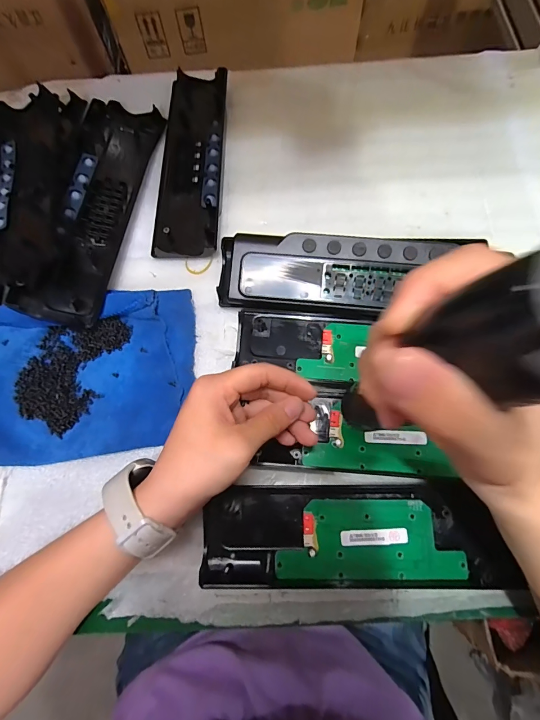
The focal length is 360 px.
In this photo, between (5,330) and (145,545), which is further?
(5,330)

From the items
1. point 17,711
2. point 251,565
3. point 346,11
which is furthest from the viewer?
point 17,711

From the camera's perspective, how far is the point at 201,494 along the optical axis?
21.8 centimetres

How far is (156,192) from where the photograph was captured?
0.379 metres

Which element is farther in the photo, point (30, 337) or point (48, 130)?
point (48, 130)

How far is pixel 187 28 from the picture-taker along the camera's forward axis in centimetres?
77.3

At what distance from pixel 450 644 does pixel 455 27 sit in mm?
1528

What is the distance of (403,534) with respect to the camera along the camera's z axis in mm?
266

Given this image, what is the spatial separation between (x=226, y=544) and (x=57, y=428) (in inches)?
6.81

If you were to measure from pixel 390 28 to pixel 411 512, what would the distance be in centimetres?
108.1

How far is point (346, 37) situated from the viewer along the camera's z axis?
83.7cm

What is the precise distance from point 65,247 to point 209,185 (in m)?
0.157

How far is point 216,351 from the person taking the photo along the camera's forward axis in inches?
12.92

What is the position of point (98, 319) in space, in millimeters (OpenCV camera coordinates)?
(-158, -38, 328)

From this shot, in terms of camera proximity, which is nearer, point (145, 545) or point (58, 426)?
point (145, 545)

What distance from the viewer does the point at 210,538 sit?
0.273 m

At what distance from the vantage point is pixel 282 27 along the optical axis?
2.615ft

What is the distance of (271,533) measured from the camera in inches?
10.83

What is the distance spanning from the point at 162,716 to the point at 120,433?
265mm

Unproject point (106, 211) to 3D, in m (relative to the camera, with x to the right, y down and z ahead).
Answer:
(-0.162, -0.146, 0.351)

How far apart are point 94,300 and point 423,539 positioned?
1.118 feet

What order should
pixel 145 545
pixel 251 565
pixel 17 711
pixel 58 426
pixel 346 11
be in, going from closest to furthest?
pixel 145 545 < pixel 251 565 < pixel 58 426 < pixel 346 11 < pixel 17 711

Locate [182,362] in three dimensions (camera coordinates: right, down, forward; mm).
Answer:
(-79, 2, 321)
